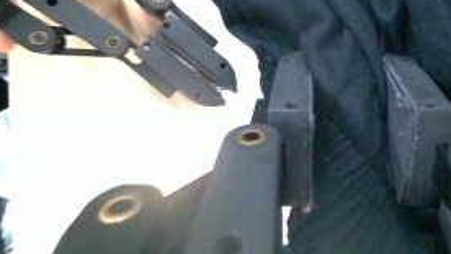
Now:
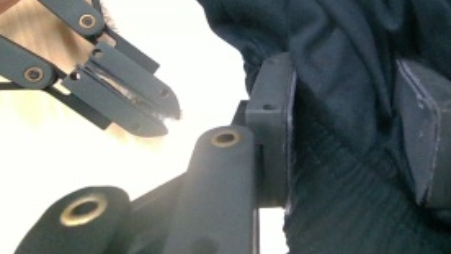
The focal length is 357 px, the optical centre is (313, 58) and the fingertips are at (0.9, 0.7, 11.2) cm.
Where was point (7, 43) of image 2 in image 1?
[92, 14]
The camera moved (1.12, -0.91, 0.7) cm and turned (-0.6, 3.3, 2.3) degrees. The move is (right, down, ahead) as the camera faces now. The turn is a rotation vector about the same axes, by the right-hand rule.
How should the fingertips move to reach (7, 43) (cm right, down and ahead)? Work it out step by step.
Same point in image 1: (92, 14)
Lens distortion: small
With the camera's turn undone = (92, 14) rotated by (0.6, -3.3, -2.3) degrees = (60, 18)
Parallax in x = 60 − 7 = 53 px
Pixels from centre = 60 − 313 = -253 px
Depth = (focal length × move right − pixels from centre × move ahead) ÷ parallax = (357 × 1.12 − (-253) × 0.7) ÷ 53 = (399.84 − (-177.1)) ÷ 53 = 576.94 ÷ 53 = 10.9 cm
Right of the camera ≈ -9.5 cm
Down from the camera ≈ -0.5 cm
Offset = (right, down, depth) − fingertips = (-9.5, -0.5, 10.9) − (0.9, 0.7, 11.2) = (-10.4, -1.2, -0.3) cm
Between the fingers? no
